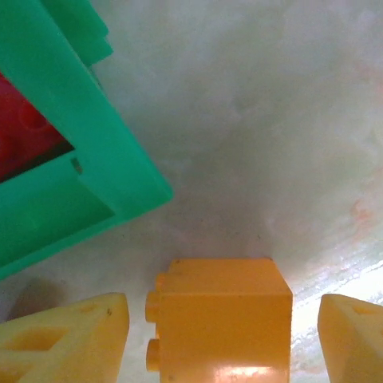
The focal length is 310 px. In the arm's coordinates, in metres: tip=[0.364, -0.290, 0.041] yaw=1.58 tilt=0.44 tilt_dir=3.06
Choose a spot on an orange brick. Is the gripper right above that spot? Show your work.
Orange brick: pixel (221, 330)
Spot straight below the gripper: (223, 289)
Error right in the image ≈ 0.000 m
Error up in the image ≈ -0.009 m
Image right, in the arm's axes = (cos(yaw), sin(yaw)) = (cos(1.58), sin(1.58)) = (-0.009, 1.000)
Image up, in the arm's axes = (-sin(yaw), cos(yaw)) = (-1.000, -0.009)
Move = error right × image right + error up × image up = 0.000 × (-0.009, 1.000) + (-0.009) × (-1.000, -0.009) = (0.009, 0.000) m
Goal = tip + move = (0.364, -0.290) + (0.009, 0.000) = (0.373, -0.290) m
Length of the move = √(0.009² + 0.000²) = 0.009 m
Lined up (within 0.02 m)? 0.009 < 0.02, so yes
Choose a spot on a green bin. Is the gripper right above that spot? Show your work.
Green bin: pixel (84, 152)
Spot straight below the gripper: (223, 289)
Error right in the image ≈ -0.029 m
Error up in the image ≈ 0.040 m
Image right, in the arm's axes = (cos(yaw), sin(yaw)) = (cos(1.58), sin(1.58)) = (-0.009, 1.000)
Image up, in the arm's axes = (-sin(yaw), cos(yaw)) = (-1.000, -0.009)
Move = error right × image right + error up × image up = -0.029 × (-0.009, 1.000) + 0.040 × (-1.000, -0.009) = (-0.040, -0.029) m
Goal = tip + move = (0.364, -0.290) + (-0.040, -0.029) = (0.324, -0.319) m
Length of the move = √((-0.040)² + (-0.029)²) = 0.049 m
Lined up (within 0.02 m)? 0.049 ≥ 0.02, so no
